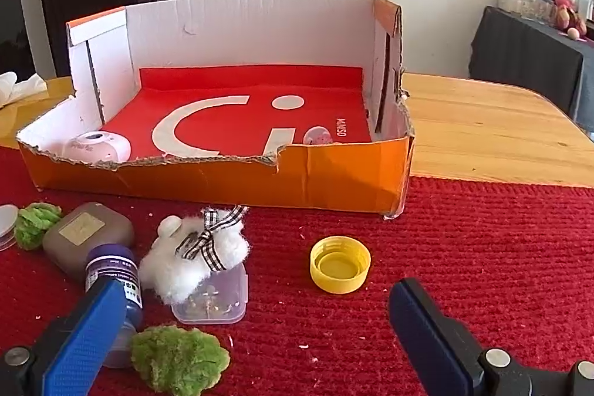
What distance separates the box at (226, 94) from the camera in m? Answer in a sentence. Answer: By my estimate, the box at (226, 94) is 0.379 m from the camera.
Where along the depth axis is the yellow lid at (340, 261), counting from the camera in m? Answer in a sentence. Answer: The yellow lid at (340, 261) lies at roughly 0.182 m from the camera.
Can I get the width of the yellow lid at (340, 261) in m? Answer in a sentence. Answer: The physical width of the yellow lid at (340, 261) comes out to 0.030 m.
